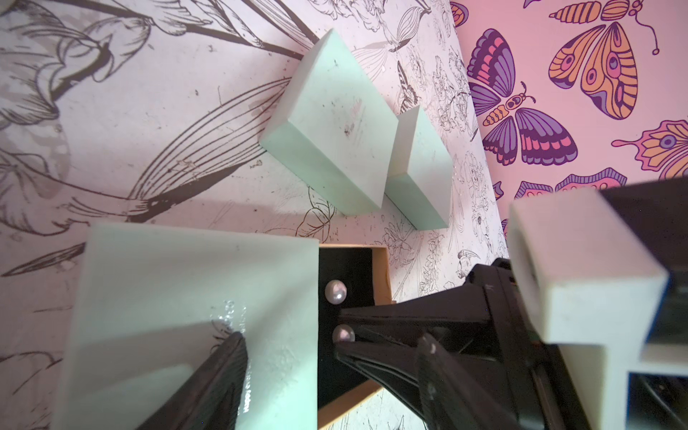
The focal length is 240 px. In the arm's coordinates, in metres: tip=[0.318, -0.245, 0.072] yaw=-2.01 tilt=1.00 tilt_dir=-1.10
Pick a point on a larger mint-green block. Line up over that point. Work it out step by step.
Larger mint-green block: at (328, 135)
Where the gripper would land: (293, 336)
Error right in the picture ≈ 0.019 m
Error up in the picture ≈ 0.106 m
Picture right, in the arm's axes = (cos(yaw), sin(yaw)) = (cos(-2.01), sin(-2.01)) = (-0.425, -0.905)
Picture up, in the arm's axes = (-sin(yaw), cos(yaw)) = (0.905, -0.425)
Move = error right * picture right + error up * picture up = 0.019 * (-0.425, -0.905) + 0.106 * (0.905, -0.425) = (0.088, -0.062) m
New position = tip + move = (0.318, -0.245) + (0.088, -0.062) = (0.406, -0.307) m
Distance to move = sqrt(0.088^2 + (-0.062)^2) = 0.108 m
Lined up already (within 0.02 m)? 0.108 >= 0.02, so no
